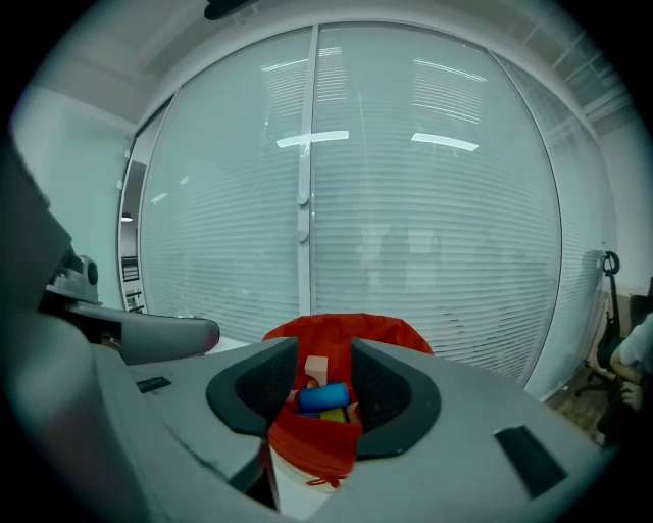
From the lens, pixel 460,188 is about three hundred twenty-five millimetres away.
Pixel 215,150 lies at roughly four hundred thirty-five millimetres from the camera.
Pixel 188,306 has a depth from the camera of five hundred seven millimetres.
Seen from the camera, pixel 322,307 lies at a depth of four hundred ten millimetres.
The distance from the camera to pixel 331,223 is three hundred ninety millimetres.
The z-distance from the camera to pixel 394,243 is three hundred sixty-nine millimetres.
